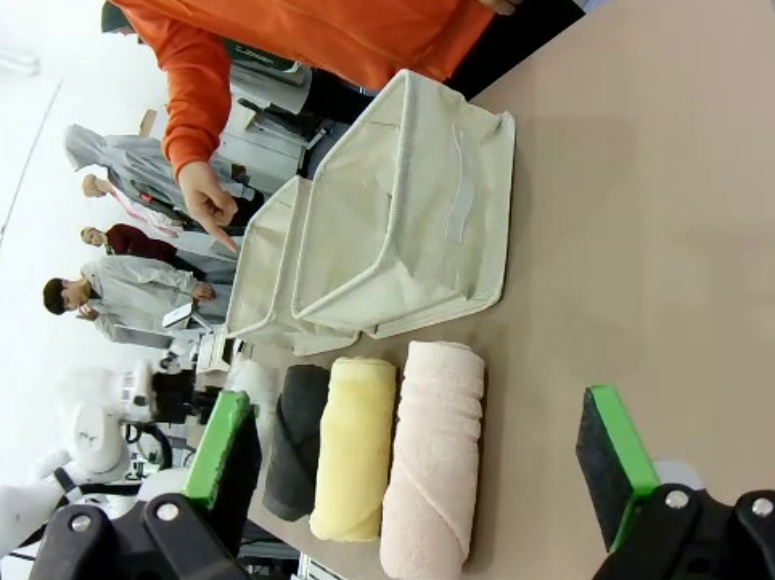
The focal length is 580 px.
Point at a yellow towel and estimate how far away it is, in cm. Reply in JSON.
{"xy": [362, 384], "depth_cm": 64.0}
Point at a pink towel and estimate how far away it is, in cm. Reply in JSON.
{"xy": [431, 495], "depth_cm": 46.1}
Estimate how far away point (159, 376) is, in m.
0.85
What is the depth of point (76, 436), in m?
0.77
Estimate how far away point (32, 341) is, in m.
4.11
